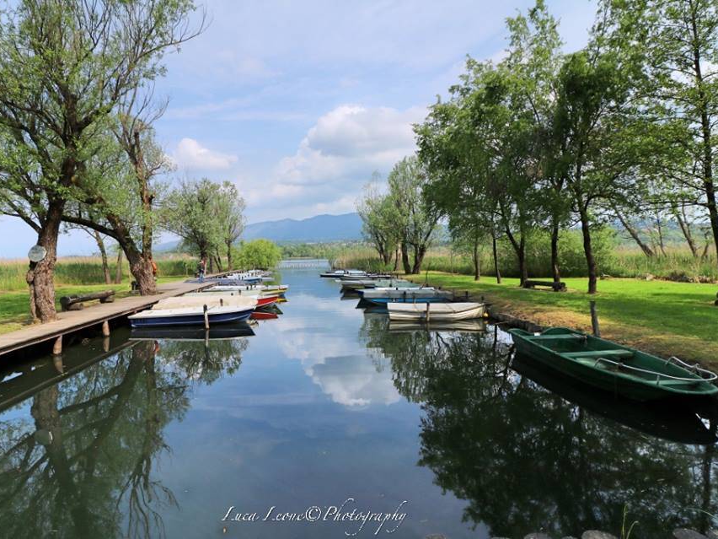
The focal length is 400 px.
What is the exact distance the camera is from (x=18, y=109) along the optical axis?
12.7m

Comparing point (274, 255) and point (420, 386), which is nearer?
point (420, 386)

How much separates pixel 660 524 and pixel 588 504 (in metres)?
0.66

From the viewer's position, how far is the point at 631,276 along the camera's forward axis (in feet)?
91.8

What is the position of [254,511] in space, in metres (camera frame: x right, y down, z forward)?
(-1.21, 2.78, 4.59)

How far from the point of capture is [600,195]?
17.0 metres

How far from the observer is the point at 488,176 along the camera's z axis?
69.7ft

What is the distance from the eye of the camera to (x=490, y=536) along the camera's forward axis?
4179 millimetres

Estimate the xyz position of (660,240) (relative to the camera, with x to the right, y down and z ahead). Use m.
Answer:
(22.07, -2.09, 30.39)

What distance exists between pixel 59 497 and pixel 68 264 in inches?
1308

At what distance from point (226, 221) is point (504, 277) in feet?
104

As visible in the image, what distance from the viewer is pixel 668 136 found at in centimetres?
1344

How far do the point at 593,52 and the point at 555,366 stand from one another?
15.4 m

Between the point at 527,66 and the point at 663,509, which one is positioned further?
the point at 527,66

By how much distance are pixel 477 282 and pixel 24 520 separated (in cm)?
2601

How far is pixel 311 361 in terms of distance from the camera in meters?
11.5

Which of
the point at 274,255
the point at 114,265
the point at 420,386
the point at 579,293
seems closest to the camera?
the point at 420,386

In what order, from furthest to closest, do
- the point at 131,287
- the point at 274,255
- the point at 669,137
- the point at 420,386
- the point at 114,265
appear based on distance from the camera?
the point at 274,255 → the point at 114,265 → the point at 131,287 → the point at 669,137 → the point at 420,386

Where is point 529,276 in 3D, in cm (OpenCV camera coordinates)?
(1284, 52, 3088)

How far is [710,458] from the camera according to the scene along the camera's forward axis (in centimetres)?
590

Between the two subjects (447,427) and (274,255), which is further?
(274,255)

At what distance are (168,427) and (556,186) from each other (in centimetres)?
1831

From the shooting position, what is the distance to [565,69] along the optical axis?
17.7 metres
